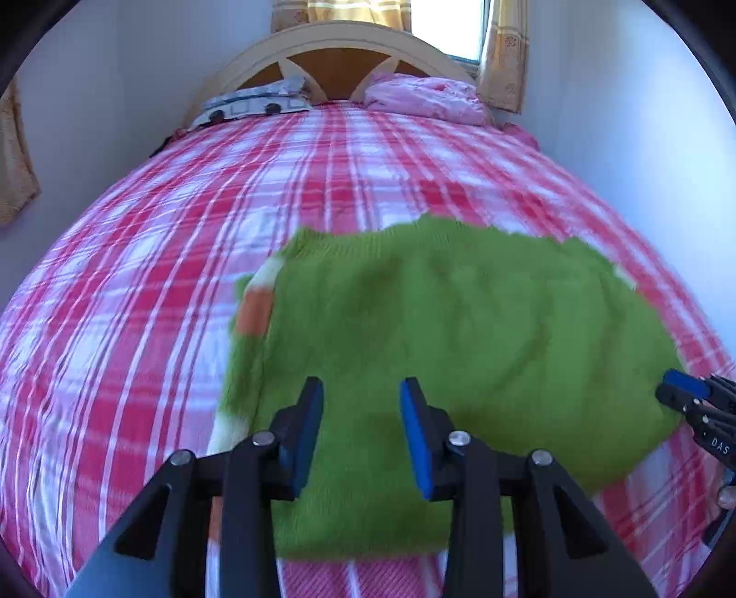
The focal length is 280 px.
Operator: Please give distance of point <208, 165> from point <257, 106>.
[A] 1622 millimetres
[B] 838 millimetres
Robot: B
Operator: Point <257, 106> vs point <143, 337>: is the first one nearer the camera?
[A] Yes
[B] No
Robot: B
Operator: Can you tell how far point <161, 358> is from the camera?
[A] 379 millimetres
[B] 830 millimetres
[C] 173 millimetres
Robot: C
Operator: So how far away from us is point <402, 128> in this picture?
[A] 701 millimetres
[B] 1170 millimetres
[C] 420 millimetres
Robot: A
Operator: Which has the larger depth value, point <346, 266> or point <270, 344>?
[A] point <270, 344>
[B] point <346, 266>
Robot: B
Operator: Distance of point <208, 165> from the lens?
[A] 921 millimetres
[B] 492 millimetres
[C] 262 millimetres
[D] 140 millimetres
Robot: B
